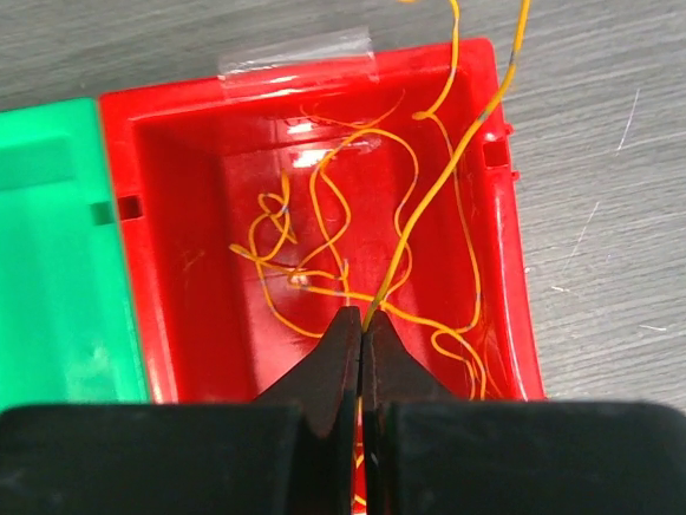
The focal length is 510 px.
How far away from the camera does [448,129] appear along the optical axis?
0.175 meters

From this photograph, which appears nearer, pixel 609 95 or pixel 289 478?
pixel 289 478

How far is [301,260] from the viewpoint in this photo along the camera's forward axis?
0.230 metres

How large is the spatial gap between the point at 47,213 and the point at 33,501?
23.7 centimetres

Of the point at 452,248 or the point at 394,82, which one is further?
the point at 452,248

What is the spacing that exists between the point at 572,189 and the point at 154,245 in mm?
176

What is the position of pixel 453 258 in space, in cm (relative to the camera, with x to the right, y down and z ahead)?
(4.4, 0.0, 20.1)

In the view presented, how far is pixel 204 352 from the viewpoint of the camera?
0.182m

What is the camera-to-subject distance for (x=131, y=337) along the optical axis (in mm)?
160

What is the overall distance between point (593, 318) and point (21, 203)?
0.869 ft

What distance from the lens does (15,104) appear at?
235mm

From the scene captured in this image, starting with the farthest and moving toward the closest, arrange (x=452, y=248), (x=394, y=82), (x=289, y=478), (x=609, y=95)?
1. (x=609, y=95)
2. (x=452, y=248)
3. (x=394, y=82)
4. (x=289, y=478)

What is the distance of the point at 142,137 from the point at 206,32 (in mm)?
95

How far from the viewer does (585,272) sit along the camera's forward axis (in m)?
0.227

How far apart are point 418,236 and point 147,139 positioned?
11.7cm

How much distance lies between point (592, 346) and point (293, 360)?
0.138 meters

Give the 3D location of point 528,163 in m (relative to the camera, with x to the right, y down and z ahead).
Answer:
(0.084, -0.042, 0.225)

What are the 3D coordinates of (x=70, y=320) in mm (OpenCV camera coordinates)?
(-124, 29, 239)

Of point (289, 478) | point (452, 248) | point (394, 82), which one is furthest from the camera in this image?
point (452, 248)

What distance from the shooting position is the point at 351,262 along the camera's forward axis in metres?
0.229

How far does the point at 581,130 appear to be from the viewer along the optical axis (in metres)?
0.223

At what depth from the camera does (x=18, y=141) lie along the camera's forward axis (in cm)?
15.8
